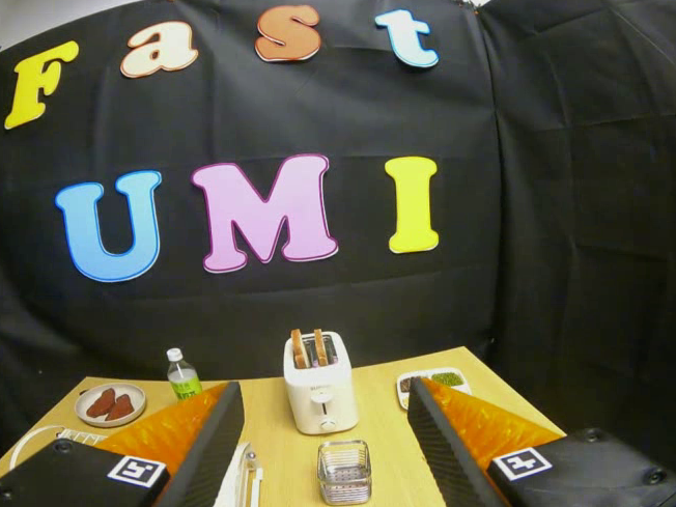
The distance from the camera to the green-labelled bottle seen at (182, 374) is 22.4in.
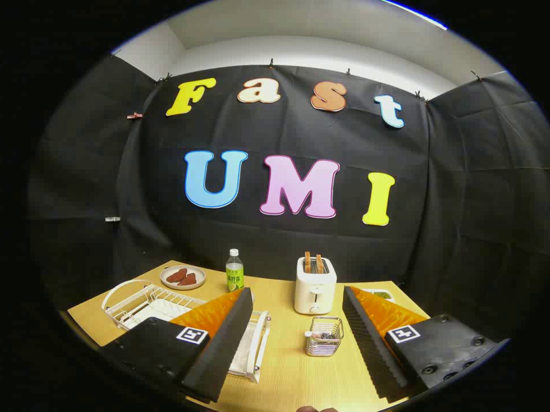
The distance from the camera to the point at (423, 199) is 32.2in.
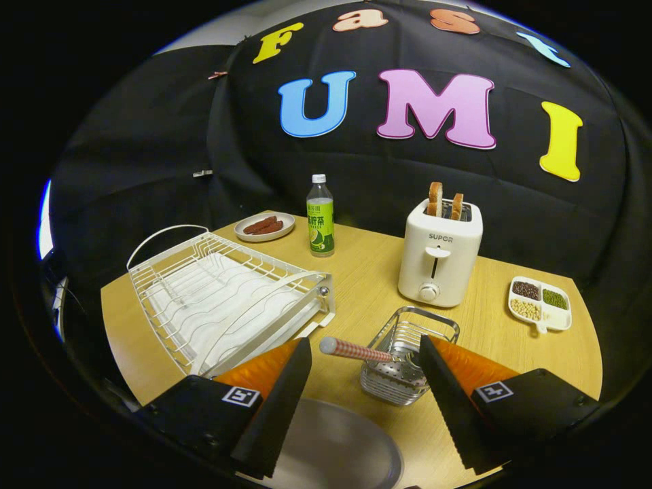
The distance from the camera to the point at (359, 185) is 26.6in.
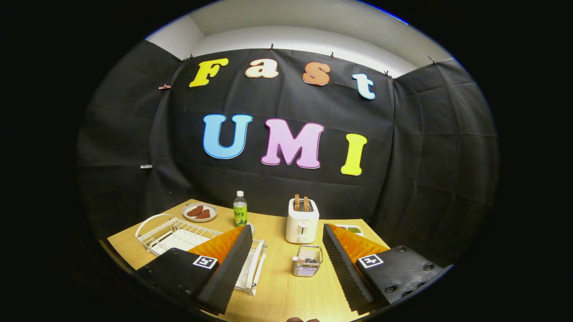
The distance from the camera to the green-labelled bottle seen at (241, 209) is 22.3in.
